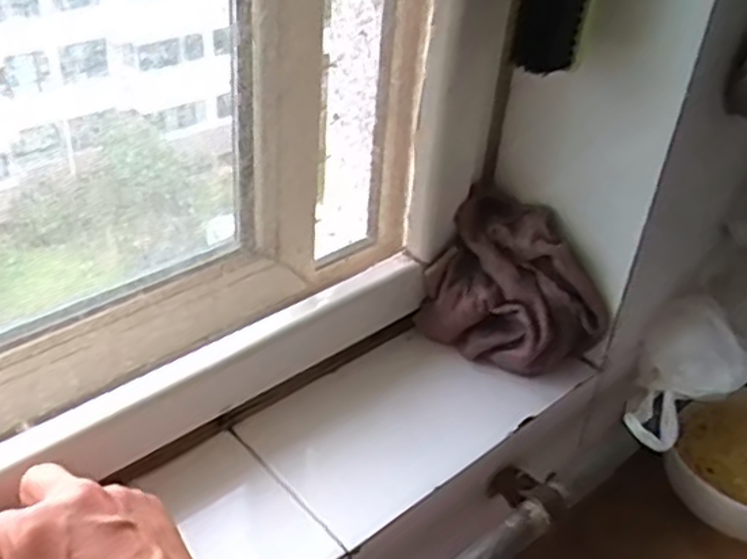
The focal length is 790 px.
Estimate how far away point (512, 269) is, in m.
0.53
